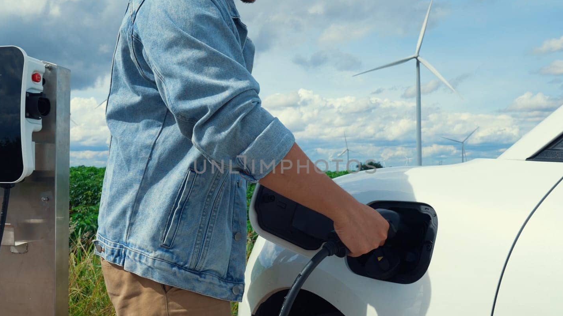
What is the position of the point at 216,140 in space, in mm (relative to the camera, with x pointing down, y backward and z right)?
(-38, -1076, -147)

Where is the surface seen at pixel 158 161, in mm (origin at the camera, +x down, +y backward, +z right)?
(10, -1299, -334)

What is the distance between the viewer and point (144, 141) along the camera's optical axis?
1.31 meters

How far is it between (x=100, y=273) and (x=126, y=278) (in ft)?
8.14

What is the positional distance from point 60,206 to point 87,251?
8.23ft

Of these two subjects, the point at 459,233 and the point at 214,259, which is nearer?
the point at 459,233

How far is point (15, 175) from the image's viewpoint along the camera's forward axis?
2.01 m

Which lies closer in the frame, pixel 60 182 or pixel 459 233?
pixel 459 233

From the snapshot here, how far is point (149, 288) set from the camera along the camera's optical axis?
4.34ft

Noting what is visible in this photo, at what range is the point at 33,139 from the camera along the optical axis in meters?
2.22

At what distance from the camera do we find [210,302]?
135 centimetres

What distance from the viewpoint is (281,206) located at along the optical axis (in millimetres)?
1342

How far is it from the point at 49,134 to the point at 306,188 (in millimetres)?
1559

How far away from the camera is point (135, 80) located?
1.36 m

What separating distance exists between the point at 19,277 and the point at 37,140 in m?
0.66

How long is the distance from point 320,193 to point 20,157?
57.7 inches

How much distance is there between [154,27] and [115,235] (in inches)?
23.7

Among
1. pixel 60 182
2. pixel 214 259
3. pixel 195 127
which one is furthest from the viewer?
pixel 60 182

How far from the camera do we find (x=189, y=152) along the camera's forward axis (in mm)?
1275

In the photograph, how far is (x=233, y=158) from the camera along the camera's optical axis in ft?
3.62

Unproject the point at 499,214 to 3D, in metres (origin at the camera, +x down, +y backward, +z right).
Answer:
(0.13, -1.08, 0.49)

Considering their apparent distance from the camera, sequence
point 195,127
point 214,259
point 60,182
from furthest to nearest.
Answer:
point 60,182 > point 214,259 > point 195,127
